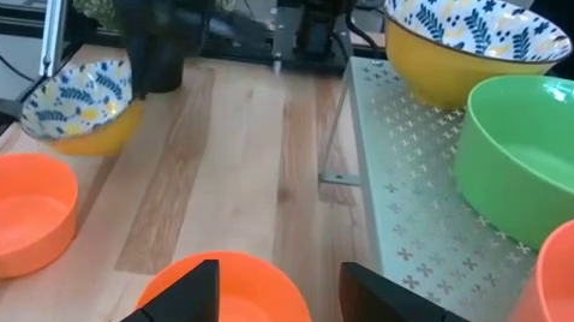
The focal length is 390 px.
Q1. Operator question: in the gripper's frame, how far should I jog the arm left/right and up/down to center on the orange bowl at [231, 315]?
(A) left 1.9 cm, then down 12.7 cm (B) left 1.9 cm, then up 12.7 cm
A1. A

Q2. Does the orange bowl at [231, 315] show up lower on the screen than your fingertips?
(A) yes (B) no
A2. A

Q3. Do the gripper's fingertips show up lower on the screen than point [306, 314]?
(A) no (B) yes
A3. A

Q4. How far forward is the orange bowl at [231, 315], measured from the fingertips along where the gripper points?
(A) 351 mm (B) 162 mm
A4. B

